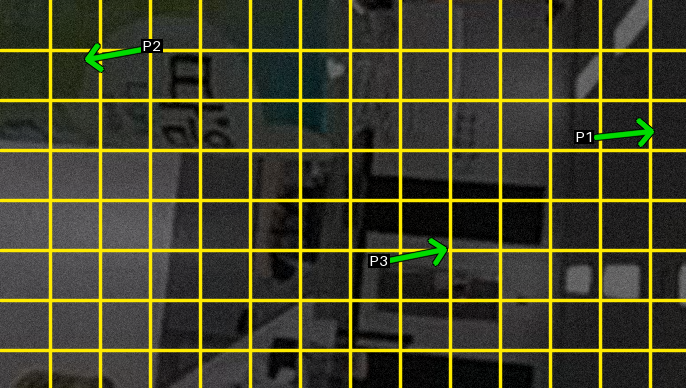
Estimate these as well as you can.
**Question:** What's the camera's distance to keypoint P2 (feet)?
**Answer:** 0.7 feet

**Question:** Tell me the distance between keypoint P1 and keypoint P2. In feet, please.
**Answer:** 24.0 feet

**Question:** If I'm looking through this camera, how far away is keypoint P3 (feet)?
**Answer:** 34.9 feet

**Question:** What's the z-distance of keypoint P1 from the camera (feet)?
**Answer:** 22.8 feet

